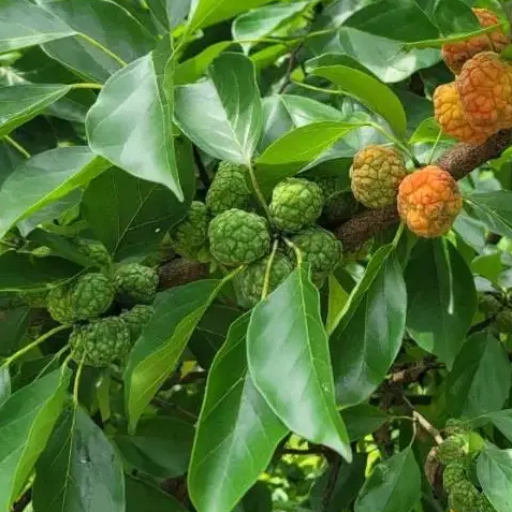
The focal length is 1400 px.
the green leaf at (231, 435) z-depth (m): 0.423
the green unripe fruit at (319, 252) z-depth (m): 0.478
the green leaf at (231, 435) distance from the green unripe fruit at (319, 252) (m): 0.079
distance camera to the spot at pixel (243, 152) (m): 0.481
depth at the cluster of green fruit at (261, 232) (m): 0.475
distance from camera to the spot at pixel (380, 342) (m): 0.480
